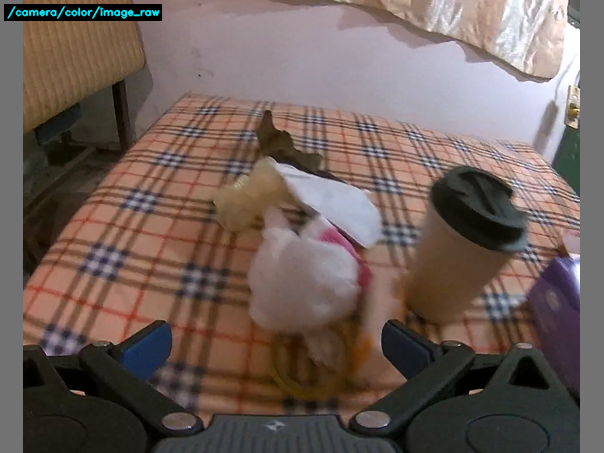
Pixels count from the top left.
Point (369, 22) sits 884 mm from the camera.
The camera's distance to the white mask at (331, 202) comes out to 291 mm.
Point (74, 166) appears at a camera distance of 987 mm.
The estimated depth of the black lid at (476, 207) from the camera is 200 mm.
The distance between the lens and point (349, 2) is 850 mm.
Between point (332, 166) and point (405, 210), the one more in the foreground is point (405, 210).
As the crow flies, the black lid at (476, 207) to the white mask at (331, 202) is 130 mm.
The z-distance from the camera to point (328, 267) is 193 mm.
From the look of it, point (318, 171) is 382 mm from the camera.
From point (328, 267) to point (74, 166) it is 1183 mm.
